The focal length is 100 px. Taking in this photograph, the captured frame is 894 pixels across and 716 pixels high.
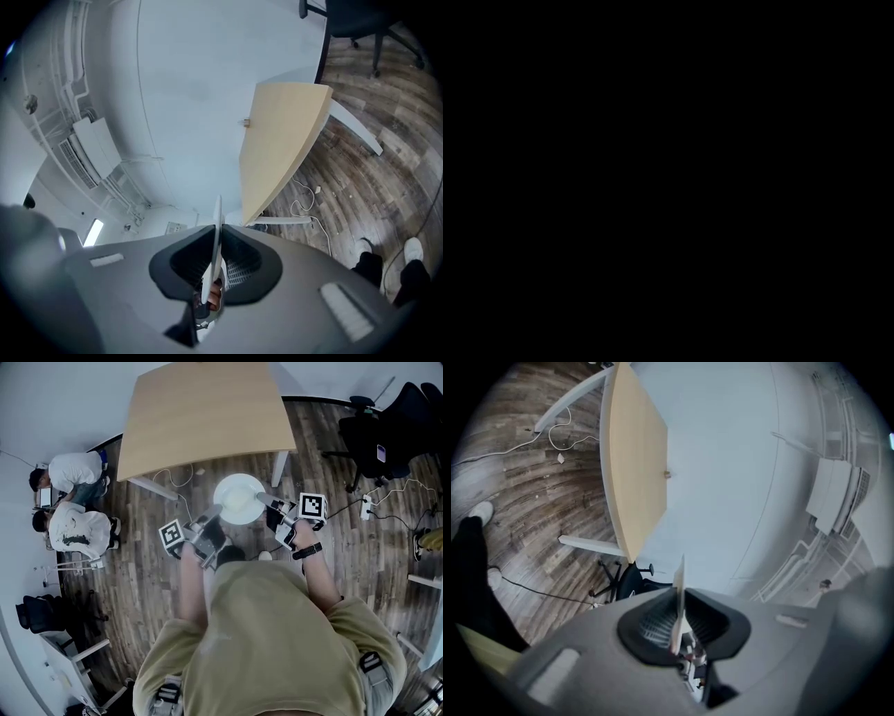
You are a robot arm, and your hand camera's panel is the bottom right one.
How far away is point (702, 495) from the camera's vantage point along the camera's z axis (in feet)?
4.15

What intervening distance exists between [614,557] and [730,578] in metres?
2.37

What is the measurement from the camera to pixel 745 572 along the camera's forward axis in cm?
195.7

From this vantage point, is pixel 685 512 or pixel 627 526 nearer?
pixel 627 526

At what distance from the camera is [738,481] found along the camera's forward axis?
3.684ft

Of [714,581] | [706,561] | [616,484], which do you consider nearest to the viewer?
[616,484]

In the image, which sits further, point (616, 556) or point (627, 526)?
point (616, 556)

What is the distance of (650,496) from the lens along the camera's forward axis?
0.76 meters

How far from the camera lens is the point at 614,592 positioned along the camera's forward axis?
1.31m

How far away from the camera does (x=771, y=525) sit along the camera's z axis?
1.36 m

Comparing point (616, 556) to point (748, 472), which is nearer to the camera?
point (748, 472)

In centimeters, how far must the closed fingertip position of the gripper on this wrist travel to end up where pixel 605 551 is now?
65.6

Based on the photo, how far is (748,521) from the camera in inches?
54.66

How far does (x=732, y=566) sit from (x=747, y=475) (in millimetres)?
1615

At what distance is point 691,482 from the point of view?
1197 mm

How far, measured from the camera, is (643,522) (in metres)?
0.70

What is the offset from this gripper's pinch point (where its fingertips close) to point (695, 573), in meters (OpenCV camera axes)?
(0.407, 0.696, 1.969)

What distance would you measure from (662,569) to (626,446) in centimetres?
205.3

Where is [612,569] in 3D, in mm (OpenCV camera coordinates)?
(-991, 493, 1465)

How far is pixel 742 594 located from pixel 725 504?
2.66m

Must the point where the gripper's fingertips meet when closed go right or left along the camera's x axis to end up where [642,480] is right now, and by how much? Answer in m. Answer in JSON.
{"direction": "left", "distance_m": 0.213}

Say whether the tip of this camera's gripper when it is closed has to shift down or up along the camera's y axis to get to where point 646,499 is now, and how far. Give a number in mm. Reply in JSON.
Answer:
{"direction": "up", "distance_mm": 328}

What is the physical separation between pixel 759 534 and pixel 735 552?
1.641 ft

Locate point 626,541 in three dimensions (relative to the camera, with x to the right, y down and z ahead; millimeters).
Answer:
(-250, 18, 510)

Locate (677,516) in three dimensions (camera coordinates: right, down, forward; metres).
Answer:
(0.020, -0.303, 1.457)

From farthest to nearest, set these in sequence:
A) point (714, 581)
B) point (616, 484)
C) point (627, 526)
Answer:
point (714, 581) > point (627, 526) > point (616, 484)

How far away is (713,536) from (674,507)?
744mm
